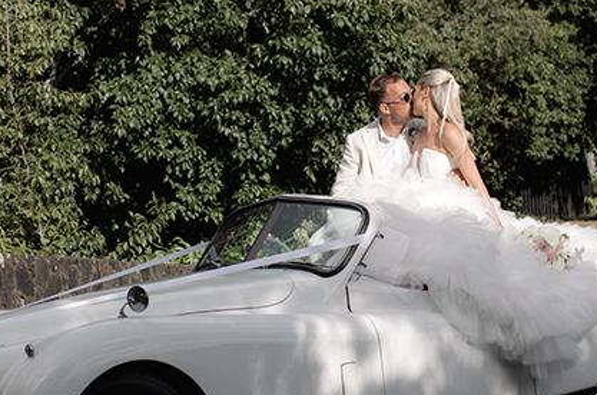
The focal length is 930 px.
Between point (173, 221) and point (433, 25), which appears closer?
point (173, 221)

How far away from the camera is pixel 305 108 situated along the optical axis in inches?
615

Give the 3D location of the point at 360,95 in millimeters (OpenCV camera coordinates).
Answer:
(1059, -1754, 16042)

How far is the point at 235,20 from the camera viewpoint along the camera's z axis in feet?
48.6

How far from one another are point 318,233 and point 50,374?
1982 millimetres

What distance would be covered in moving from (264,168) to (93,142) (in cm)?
280

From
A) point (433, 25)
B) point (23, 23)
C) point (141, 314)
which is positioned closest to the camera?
point (141, 314)

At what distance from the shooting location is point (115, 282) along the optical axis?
10.9 metres

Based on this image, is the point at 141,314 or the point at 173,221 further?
the point at 173,221

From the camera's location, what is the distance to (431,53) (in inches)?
855

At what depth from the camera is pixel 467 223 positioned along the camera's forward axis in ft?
19.1

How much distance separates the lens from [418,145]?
659 cm

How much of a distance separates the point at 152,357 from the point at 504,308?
2177 millimetres

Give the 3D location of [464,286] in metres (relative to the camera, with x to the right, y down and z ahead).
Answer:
(0.98, 0.53, 5.46)

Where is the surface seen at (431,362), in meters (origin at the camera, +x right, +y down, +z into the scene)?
(0.76, 0.95, 5.27)

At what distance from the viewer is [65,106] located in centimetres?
1489

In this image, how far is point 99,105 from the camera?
1542cm

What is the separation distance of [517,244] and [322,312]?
5.15ft

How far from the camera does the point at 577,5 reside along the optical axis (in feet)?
108

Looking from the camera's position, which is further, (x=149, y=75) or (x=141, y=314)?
(x=149, y=75)

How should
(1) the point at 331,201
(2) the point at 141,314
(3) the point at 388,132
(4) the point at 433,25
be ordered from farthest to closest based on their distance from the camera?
(4) the point at 433,25 > (3) the point at 388,132 > (1) the point at 331,201 > (2) the point at 141,314

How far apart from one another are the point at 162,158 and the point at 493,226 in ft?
33.2

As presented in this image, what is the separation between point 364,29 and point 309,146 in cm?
220
